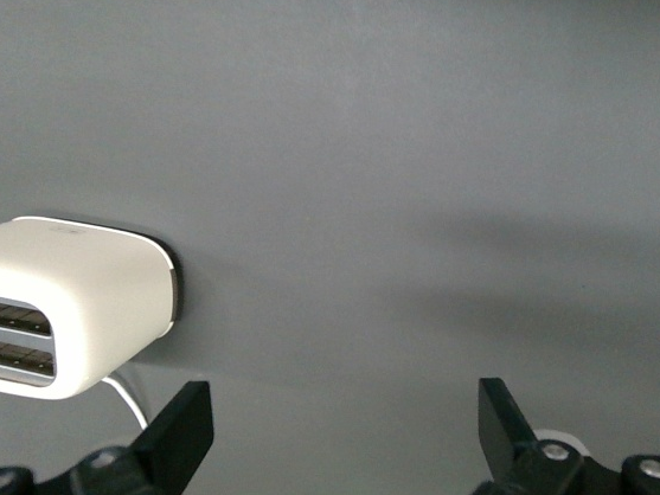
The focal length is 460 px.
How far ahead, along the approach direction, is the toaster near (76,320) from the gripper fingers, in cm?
24.6

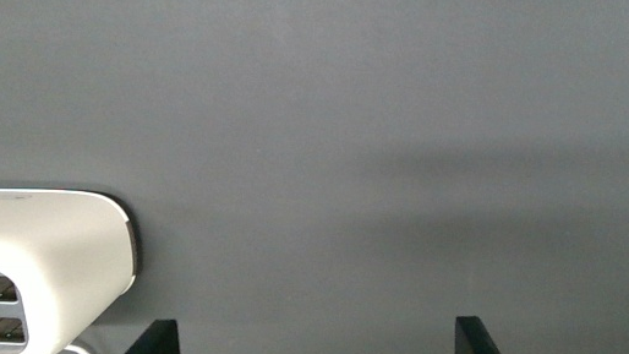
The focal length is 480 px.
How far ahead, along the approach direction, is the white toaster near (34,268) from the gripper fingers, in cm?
25.1

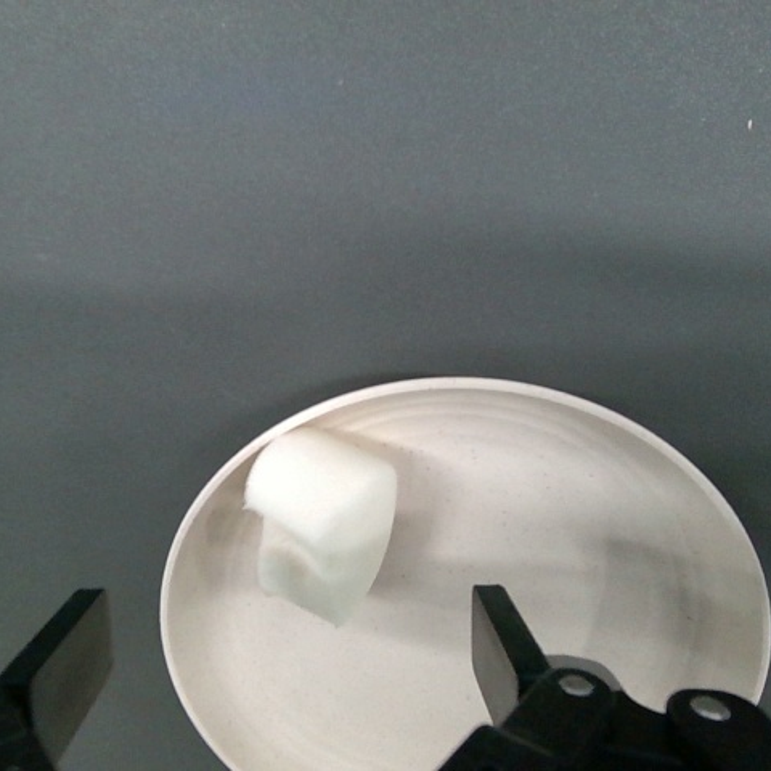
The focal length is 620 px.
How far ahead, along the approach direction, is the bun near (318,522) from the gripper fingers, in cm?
2.5

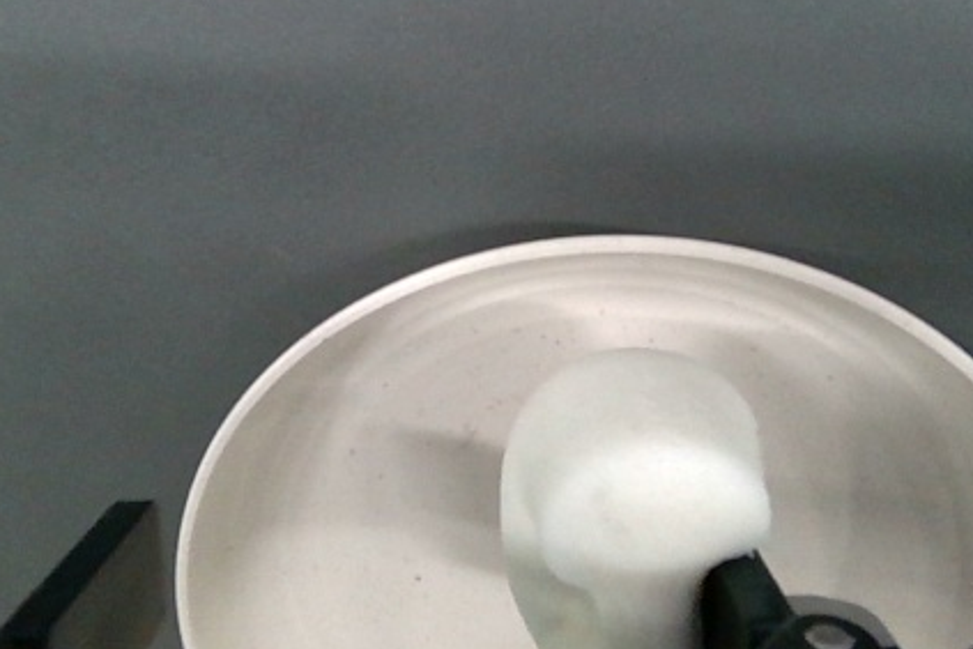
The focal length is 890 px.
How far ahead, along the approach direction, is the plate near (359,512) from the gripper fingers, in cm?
5.6

